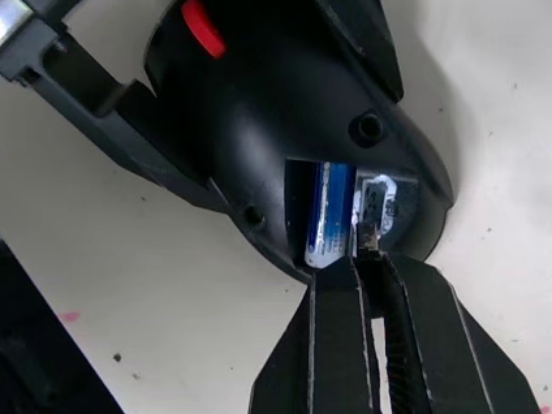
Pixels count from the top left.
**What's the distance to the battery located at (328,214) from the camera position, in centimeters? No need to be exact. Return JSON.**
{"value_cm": 15}

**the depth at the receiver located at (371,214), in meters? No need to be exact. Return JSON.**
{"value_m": 0.14}

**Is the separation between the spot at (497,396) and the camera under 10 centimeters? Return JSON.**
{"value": true}

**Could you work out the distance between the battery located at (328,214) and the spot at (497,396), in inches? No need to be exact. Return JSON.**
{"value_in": 4}

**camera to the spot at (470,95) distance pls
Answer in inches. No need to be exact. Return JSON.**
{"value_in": 6}

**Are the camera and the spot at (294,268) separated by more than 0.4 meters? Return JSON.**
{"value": false}

